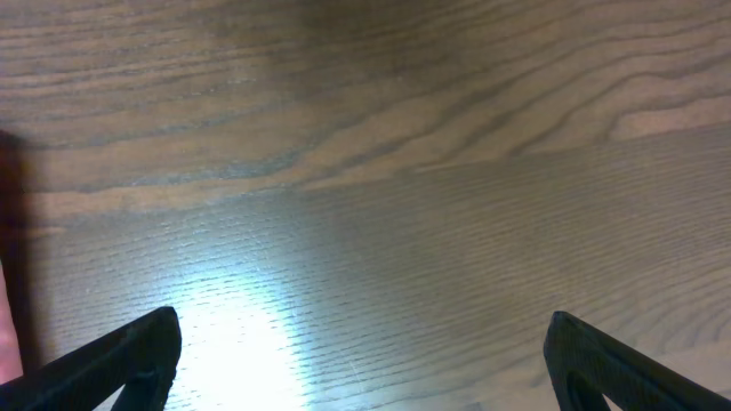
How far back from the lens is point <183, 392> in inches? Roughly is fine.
The depth is 10 inches.
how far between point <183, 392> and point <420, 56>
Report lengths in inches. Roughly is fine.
Somewhere around 10 inches.
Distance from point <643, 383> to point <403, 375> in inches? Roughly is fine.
I'd say 9 inches.
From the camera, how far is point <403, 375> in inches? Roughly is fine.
Roughly 10 inches.
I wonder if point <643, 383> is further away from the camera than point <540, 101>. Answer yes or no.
No.
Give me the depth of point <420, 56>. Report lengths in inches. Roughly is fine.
Depth: 9 inches.
